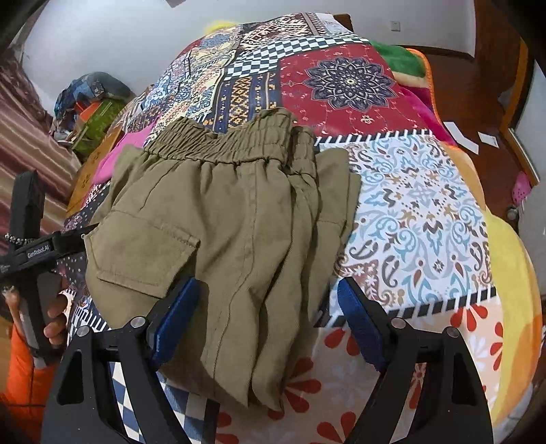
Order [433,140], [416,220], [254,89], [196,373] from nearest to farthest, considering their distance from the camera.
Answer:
1. [196,373]
2. [416,220]
3. [433,140]
4. [254,89]

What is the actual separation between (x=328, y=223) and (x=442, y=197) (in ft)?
0.30

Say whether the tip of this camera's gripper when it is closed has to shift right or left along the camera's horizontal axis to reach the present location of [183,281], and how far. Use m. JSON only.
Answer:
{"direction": "left", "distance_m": 0.043}

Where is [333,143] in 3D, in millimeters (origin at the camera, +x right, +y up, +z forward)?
(61, 77, 178)

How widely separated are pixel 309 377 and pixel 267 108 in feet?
0.83

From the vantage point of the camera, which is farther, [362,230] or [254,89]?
[254,89]

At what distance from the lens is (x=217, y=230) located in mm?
121

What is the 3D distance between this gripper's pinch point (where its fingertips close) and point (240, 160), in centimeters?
8.8

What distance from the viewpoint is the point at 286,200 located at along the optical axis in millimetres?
123

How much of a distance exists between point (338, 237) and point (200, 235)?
0.08 m

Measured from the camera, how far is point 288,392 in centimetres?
8.4

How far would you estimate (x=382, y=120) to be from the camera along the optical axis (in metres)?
0.17

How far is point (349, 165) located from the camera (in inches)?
6.21

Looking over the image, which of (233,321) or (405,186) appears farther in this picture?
(405,186)

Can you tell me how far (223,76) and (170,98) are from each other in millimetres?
299

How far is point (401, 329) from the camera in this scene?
0.205ft

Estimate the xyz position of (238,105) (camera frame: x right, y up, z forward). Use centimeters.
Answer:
(-3.6, 14.9, 22.9)

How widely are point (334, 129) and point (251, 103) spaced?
10.9 cm

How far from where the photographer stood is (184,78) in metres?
0.47

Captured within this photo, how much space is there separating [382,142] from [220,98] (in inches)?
8.29

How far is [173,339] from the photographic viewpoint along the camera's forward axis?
0.07 meters

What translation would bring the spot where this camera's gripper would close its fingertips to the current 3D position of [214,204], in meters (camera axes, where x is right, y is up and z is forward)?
(-0.034, 0.051, 0.000)

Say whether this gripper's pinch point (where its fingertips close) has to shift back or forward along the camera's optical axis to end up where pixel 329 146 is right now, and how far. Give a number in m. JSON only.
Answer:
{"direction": "forward", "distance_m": 0.049}

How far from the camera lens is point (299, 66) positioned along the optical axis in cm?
23.3

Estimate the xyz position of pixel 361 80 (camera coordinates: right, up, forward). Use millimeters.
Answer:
(118, 184, 199)

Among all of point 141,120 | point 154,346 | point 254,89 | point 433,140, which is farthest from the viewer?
point 141,120

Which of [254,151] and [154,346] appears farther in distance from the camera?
[254,151]
